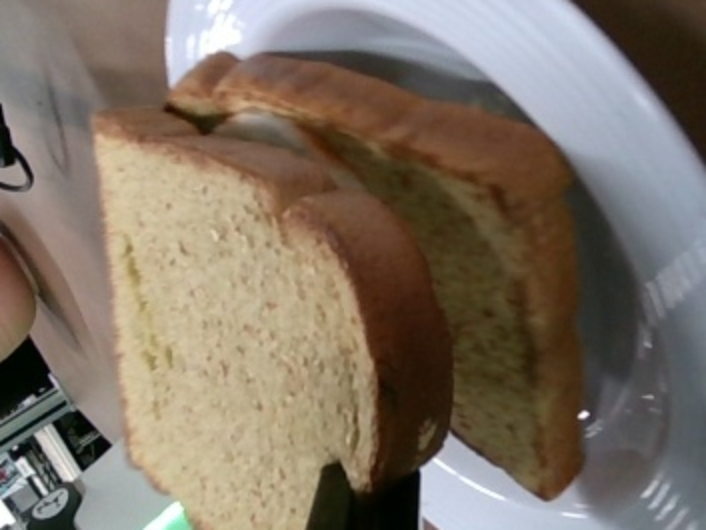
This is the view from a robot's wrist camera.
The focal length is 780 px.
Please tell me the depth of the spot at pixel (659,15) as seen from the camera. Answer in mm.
145
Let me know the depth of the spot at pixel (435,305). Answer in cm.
14.4
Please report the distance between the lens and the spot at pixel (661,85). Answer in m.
0.154
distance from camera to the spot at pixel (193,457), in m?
0.212
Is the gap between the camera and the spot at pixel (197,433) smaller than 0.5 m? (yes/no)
Yes.
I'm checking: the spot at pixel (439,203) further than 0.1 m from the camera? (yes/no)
Yes.
